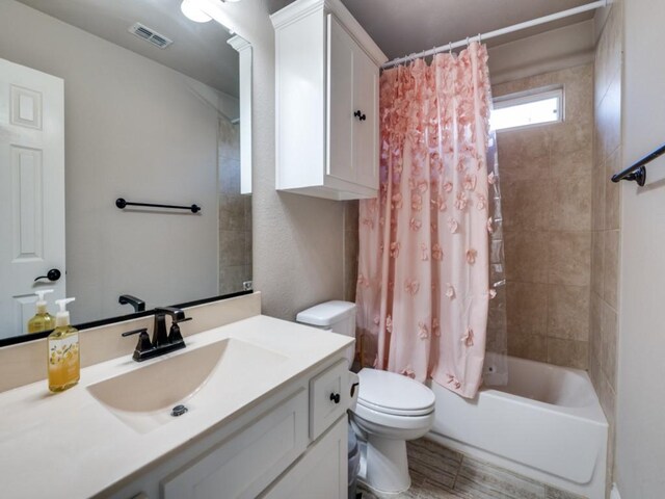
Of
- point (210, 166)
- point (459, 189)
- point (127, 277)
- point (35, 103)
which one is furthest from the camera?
point (459, 189)

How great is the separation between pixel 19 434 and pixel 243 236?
865 mm

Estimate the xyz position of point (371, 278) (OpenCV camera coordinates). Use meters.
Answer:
(0.25, 0.19, 1.86)

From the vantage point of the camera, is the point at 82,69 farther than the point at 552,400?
No

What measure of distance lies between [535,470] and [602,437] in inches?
14.3

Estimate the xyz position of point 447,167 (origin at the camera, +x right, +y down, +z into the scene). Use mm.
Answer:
(633, -450, 1582)

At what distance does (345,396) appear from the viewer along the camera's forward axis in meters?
0.98

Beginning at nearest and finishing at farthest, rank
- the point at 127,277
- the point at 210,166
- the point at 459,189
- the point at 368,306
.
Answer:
1. the point at 127,277
2. the point at 210,166
3. the point at 459,189
4. the point at 368,306

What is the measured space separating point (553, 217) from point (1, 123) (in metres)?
2.55

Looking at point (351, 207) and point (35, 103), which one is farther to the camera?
point (351, 207)

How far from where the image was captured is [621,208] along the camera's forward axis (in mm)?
1195

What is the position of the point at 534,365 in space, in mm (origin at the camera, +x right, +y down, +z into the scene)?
(1327, 761, 1884)

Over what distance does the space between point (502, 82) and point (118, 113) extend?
7.60 feet

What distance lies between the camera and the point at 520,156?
199cm

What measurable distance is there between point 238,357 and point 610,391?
161 cm

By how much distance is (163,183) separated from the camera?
1019mm

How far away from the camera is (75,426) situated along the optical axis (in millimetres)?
538

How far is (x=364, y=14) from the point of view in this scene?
1641 millimetres

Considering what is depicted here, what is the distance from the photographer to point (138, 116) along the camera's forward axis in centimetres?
94

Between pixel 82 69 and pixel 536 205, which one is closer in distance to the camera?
pixel 82 69

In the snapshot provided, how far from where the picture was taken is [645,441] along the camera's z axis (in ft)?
2.94

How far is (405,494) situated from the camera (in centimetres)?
136

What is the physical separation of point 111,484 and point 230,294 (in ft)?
2.66
